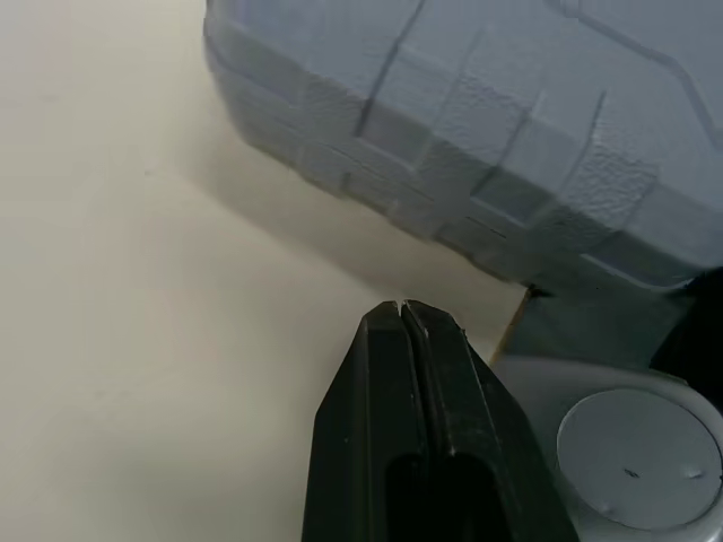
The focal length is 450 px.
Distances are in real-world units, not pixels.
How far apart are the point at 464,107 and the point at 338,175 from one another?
0.041 meters

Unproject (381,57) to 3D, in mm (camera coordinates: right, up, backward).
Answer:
(2, 34, -68)

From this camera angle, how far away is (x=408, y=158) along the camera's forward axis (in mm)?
79

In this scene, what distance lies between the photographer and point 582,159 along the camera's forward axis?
6.5 cm

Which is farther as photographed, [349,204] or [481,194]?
[349,204]

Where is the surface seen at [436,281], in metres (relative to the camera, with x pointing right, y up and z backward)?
(0.016, -0.002, -0.104)

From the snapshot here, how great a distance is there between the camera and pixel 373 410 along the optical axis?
0.198ft

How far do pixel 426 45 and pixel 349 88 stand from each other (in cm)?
1.3

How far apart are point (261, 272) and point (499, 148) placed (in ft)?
0.195

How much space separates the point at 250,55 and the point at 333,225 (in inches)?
1.63

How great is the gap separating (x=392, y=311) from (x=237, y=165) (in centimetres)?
5.5

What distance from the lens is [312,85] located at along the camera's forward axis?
76 millimetres

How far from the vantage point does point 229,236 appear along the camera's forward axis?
0.103 m

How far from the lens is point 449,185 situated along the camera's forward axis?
0.262 ft

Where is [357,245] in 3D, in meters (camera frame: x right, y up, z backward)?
(-0.002, 0.007, -0.105)

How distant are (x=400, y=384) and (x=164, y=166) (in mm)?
78

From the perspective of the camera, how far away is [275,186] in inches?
4.18

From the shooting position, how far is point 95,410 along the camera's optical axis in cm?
9.0

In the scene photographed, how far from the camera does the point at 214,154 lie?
0.106 metres

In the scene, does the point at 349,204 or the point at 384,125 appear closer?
the point at 384,125

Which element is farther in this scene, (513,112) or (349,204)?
(349,204)
